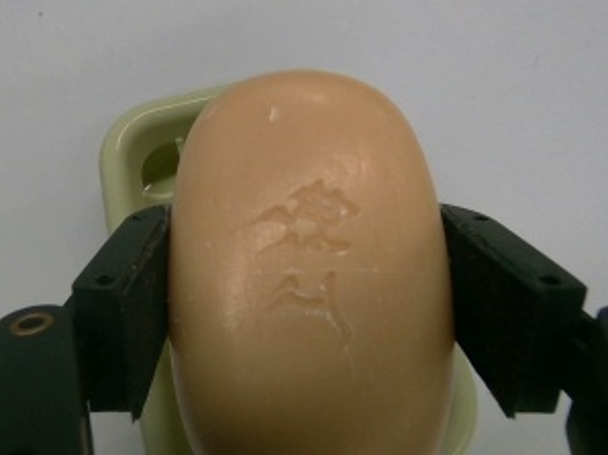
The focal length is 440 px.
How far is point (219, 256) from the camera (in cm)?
7.7
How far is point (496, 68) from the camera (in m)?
0.181
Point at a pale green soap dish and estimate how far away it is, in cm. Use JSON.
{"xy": [143, 141], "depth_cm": 14.1}
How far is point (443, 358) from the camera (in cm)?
8.0
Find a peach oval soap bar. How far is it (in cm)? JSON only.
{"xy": [313, 339], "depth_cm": 7.2}
